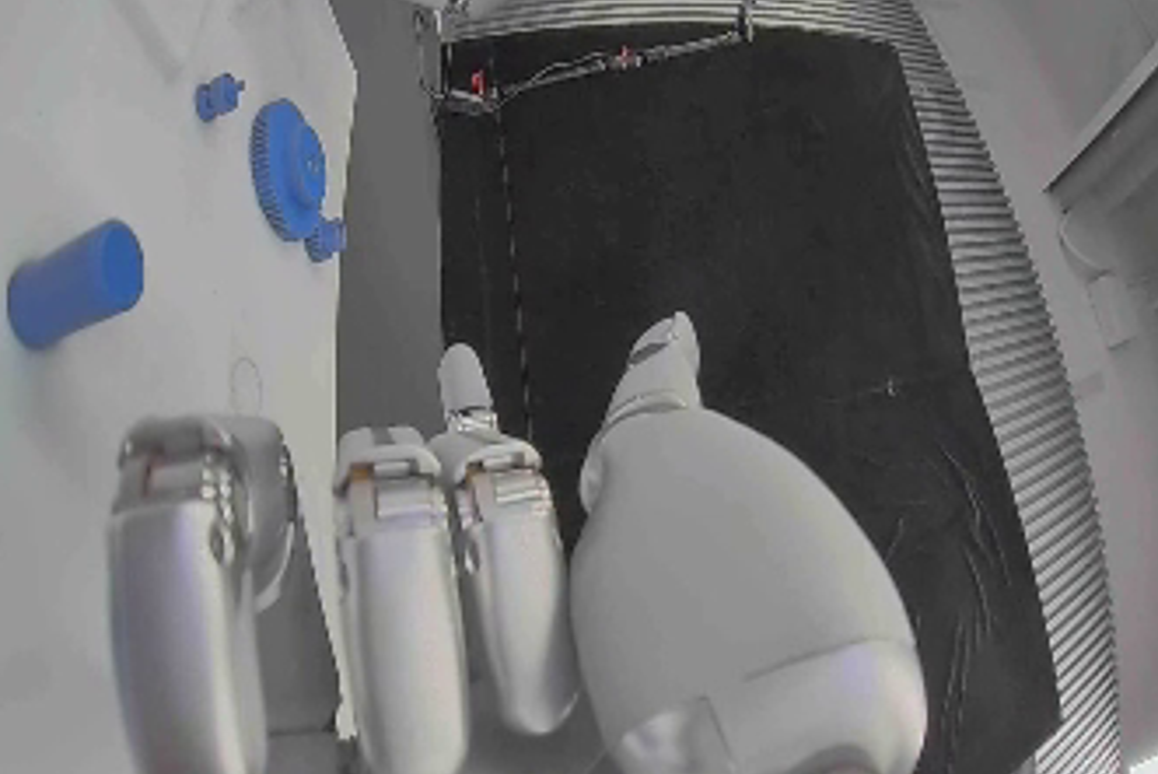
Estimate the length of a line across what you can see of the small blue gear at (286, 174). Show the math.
True span ≈ 6.1 cm
Opposite edges: (286, 99), (286, 239)
Apparent span = 239 - 99 = 140 px
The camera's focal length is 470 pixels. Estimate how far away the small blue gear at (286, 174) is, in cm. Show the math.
Distance from the camera = focal length · true span / apparent span = 470 · 6.1 / 140 = 20.5 cm
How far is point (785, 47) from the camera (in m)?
1.135
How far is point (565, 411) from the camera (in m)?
0.917
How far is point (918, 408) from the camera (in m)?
1.007
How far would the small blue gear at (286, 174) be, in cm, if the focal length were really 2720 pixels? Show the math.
Distance from the camera = focal length · true span / apparent span = 2720 · 6.1 / 140 = 118.5 cm
